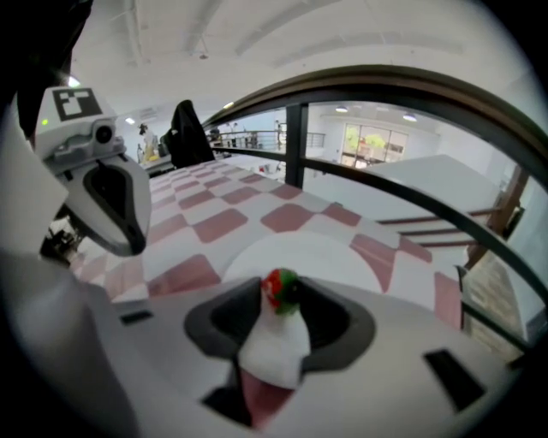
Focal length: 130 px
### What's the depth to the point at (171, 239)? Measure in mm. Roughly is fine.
167

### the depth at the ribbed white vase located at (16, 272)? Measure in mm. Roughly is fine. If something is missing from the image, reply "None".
None

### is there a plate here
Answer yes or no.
yes

